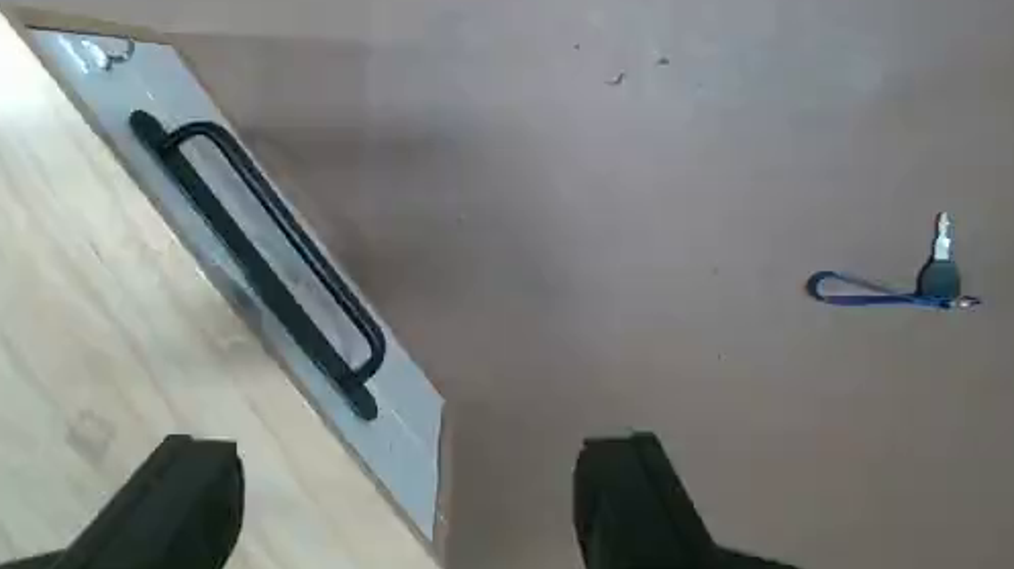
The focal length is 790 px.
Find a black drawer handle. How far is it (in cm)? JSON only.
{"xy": [349, 380], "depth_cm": 43.5}
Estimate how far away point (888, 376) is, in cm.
58.8
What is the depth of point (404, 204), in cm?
57.7
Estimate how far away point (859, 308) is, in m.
0.580
